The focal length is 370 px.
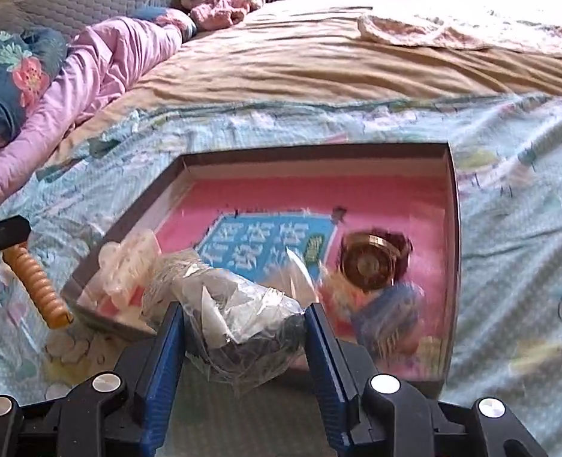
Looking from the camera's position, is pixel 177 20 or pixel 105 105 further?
pixel 177 20

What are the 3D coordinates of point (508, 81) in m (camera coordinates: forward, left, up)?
(0.441, -0.345, 0.213)

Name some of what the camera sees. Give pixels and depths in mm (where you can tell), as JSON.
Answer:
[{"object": "gold watch", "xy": [372, 263], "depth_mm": 217}, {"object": "white hair clip", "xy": [129, 263], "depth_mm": 302}, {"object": "pink quilt", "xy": [57, 116], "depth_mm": 733}, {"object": "crumpled clear plastic bag", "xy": [231, 311]}]

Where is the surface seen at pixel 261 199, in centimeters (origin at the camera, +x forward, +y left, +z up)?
(37.1, 1.9, 2.9)

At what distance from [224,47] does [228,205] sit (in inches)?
34.85

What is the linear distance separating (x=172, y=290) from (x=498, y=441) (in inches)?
4.49

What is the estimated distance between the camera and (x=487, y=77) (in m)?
0.462

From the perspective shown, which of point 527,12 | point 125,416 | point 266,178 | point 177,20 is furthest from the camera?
point 177,20

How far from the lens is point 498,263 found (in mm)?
236

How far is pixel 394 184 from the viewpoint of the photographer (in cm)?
33.5

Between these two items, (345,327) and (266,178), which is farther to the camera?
(266,178)

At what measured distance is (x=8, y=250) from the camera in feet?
0.625

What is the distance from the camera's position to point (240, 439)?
0.193m

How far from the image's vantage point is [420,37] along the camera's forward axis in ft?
2.120

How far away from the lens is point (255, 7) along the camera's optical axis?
154.8cm

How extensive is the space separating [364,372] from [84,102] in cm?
100.1

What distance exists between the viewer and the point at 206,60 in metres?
0.985

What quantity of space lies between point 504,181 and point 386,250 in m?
0.168
